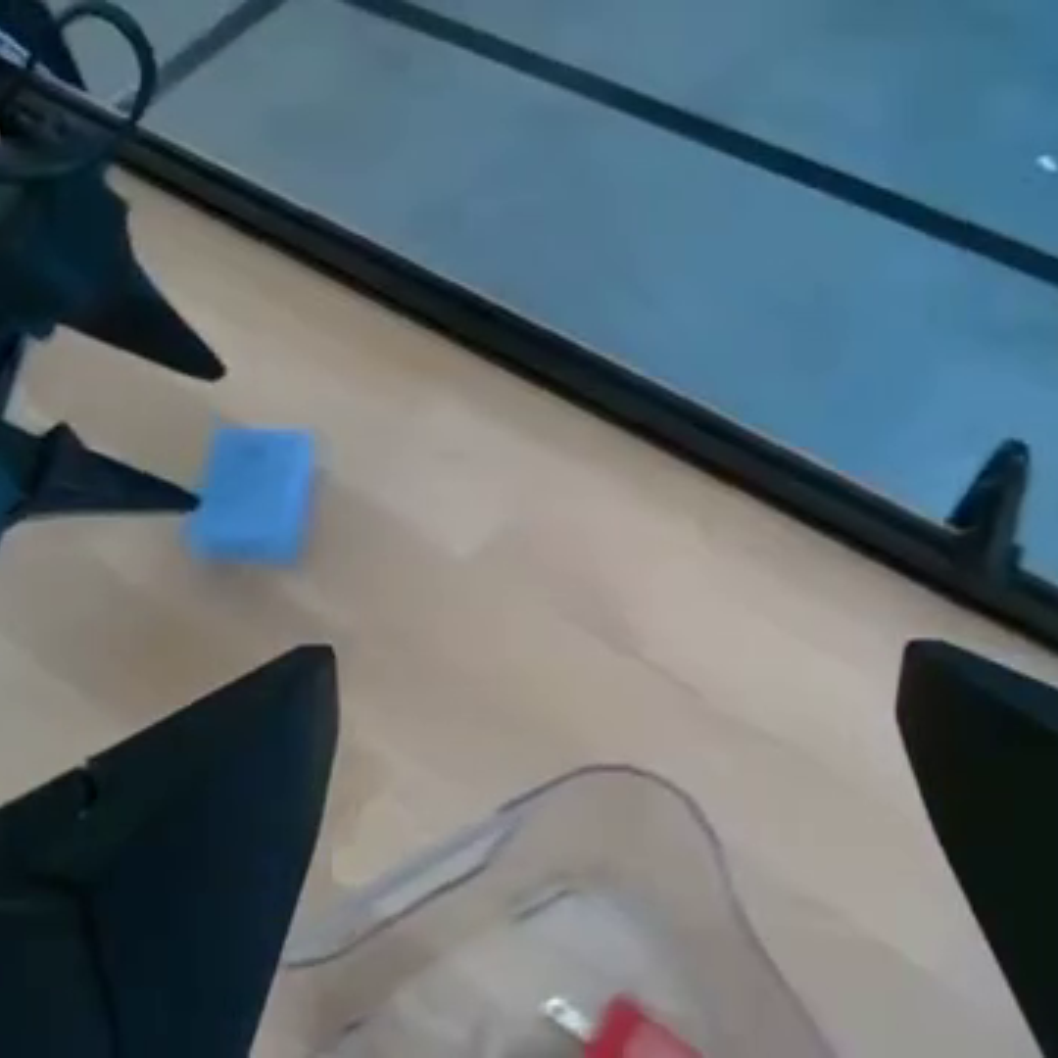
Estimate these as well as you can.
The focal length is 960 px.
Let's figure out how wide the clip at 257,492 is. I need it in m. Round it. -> approx. 0.05 m
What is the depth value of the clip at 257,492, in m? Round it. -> approx. 0.42 m
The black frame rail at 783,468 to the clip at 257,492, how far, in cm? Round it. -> approx. 24 cm
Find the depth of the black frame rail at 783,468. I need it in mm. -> approx. 439 mm
